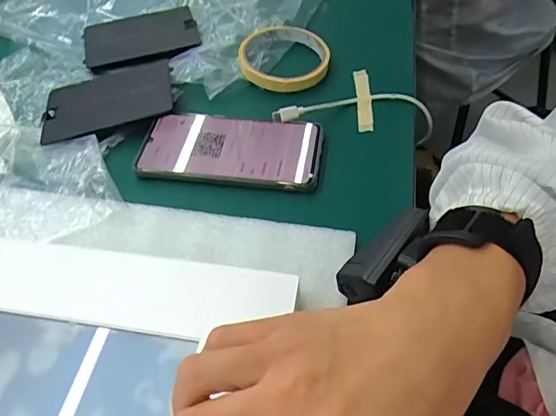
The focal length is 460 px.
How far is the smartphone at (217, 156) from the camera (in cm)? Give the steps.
Edges: (143, 143), (321, 159)
Real size parallel to the image plane ~ 14.9 cm
Size in the image = sqrt((321 - 143)**2 + (159 - 143)**2) = 179 px
Distance from the camera = focal length * real size / size in the image = 460 * 14.9 / 179 = 38.3 cm
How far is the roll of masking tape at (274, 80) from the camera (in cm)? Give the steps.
Edges: (238, 57), (330, 57)
Real size parallel to the image plane ~ 9.1 cm
Size in the image = 330 - 238 = 92 px
Distance from the camera = focal length * real size / size in the image = 460 * 9.1 / 92 = 45.5 cm
